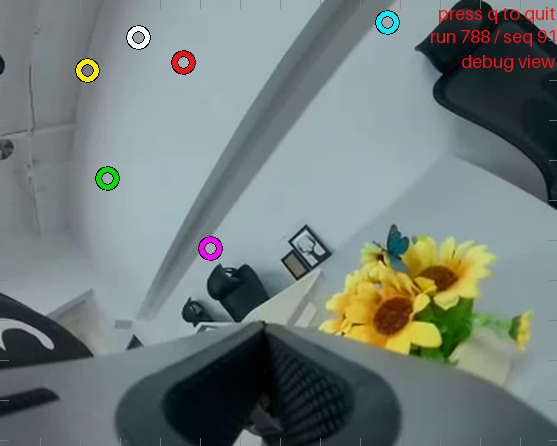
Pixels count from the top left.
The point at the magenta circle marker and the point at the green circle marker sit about 41 inches from each other.
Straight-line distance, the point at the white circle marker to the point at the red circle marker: 18 inches.
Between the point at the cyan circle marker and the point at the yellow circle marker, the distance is 82 inches.
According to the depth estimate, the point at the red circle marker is 38 inches from the camera.
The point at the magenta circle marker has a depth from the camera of 61 inches.
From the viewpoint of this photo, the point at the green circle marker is 64 inches away.
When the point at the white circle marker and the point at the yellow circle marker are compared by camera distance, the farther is the point at the yellow circle marker.
